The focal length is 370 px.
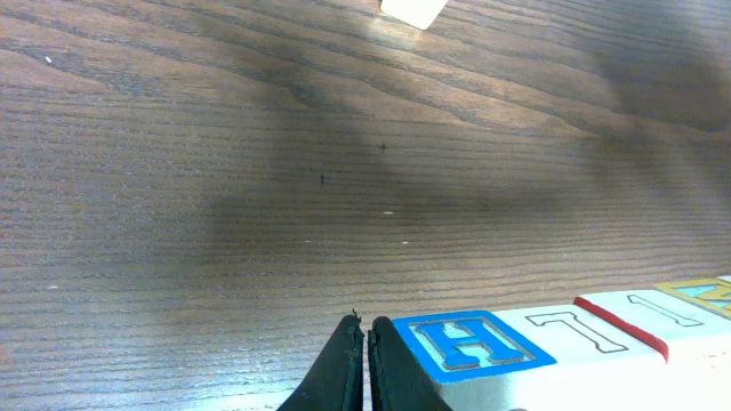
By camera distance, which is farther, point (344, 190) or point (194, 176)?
point (344, 190)

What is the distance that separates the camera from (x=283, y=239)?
17.3cm

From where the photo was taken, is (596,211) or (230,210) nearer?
(230,210)

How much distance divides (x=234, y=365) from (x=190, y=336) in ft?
0.07

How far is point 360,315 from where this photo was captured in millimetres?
178

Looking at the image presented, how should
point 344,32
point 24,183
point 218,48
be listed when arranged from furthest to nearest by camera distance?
point 344,32 → point 218,48 → point 24,183

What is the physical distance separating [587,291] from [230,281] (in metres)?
0.20

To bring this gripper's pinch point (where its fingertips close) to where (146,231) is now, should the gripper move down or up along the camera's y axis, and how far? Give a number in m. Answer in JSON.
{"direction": "up", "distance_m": 0.023}

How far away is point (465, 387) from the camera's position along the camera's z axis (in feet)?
0.25

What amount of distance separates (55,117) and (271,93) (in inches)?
3.53

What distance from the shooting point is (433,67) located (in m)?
0.22

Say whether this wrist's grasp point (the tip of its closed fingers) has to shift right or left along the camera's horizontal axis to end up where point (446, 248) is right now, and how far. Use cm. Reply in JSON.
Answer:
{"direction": "right", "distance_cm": 4.3}

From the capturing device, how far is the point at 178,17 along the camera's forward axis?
0.574 feet

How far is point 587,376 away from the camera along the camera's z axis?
0.08 m

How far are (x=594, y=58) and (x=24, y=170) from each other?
333 mm

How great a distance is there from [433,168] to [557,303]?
4.28 inches

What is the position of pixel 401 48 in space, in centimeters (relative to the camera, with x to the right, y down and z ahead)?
(2.0, -9.0, 21.1)

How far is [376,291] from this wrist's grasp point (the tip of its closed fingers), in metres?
0.09

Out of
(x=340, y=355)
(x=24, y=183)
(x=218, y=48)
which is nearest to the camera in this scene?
(x=340, y=355)

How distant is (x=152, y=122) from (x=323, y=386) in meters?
0.15

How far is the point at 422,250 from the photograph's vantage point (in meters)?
0.19

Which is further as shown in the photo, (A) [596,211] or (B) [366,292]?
(A) [596,211]

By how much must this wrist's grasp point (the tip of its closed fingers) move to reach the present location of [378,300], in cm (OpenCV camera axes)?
(0.7, 1.3, 8.7)

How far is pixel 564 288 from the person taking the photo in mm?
219

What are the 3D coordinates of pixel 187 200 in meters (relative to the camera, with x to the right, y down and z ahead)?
(-0.079, -0.003, 0.163)

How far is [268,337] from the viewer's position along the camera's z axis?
16.4cm

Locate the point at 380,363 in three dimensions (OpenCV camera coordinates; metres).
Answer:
(0.003, 0.029, 0.069)
